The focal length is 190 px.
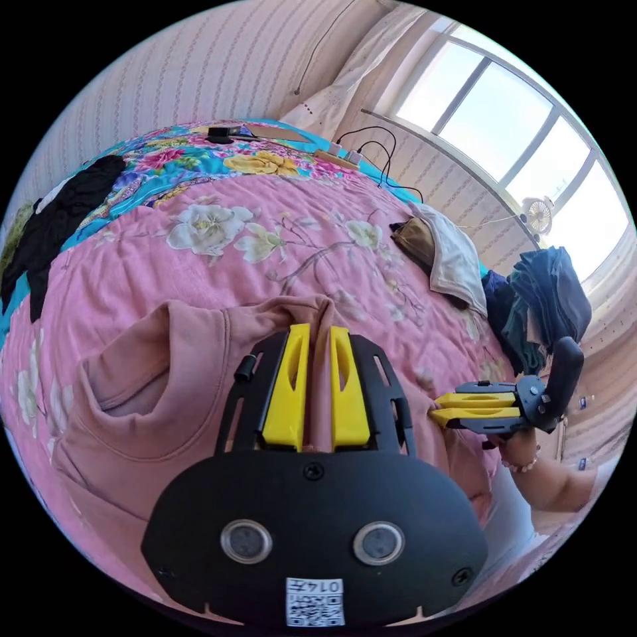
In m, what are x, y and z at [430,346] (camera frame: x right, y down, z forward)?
(0.169, 0.030, 0.256)

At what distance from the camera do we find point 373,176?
0.57 m

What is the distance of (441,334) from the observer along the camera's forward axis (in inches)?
10.97

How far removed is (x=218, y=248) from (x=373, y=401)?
0.23 m

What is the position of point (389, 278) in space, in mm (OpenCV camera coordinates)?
(116, -80, 294)

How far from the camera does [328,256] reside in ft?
0.84

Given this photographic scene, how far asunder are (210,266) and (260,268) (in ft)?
0.19

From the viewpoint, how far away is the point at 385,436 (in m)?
0.06

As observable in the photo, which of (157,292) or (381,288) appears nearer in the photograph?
(157,292)

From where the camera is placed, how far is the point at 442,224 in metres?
0.38

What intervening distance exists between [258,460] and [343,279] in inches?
9.15

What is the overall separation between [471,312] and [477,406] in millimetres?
278

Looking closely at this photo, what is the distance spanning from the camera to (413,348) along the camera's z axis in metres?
0.24

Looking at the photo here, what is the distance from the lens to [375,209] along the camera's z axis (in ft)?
1.29

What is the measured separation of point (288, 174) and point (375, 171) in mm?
454

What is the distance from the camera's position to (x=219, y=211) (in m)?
0.22

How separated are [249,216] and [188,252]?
10.5 cm

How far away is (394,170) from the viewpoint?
3.194ft

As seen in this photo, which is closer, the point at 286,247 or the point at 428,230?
the point at 286,247

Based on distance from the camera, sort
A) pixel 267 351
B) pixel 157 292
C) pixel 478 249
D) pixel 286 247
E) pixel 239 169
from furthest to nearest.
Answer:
pixel 478 249, pixel 239 169, pixel 286 247, pixel 157 292, pixel 267 351

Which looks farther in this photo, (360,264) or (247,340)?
(360,264)

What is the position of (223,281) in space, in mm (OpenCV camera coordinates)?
(-106, -49, 185)

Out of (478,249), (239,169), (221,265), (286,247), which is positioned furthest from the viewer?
(478,249)
